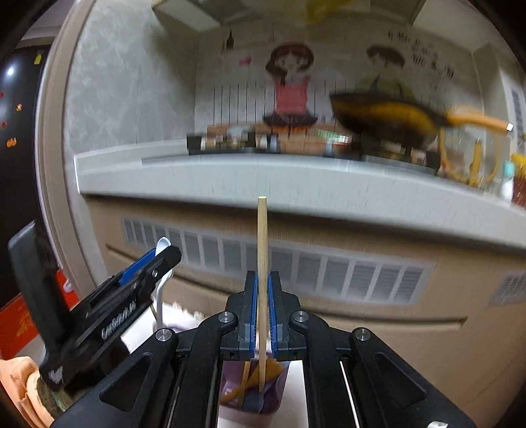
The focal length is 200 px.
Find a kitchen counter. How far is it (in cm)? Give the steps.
Position in the image: (296, 178)
Edges: (299, 214), (306, 156)
Span in the image = √((306 - 299)² + (214 - 156)²) = 58 px
True span ≈ 6.1 cm
Depth = focal length · true span / span in the image = 200 · 6.1 / 58 = 21.0 cm
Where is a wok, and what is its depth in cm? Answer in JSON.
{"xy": [385, 119], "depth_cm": 30.4}
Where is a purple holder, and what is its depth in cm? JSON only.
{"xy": [273, 392], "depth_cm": 17.8}
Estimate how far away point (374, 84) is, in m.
0.535
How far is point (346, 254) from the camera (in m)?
0.234
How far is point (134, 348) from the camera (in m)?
0.285
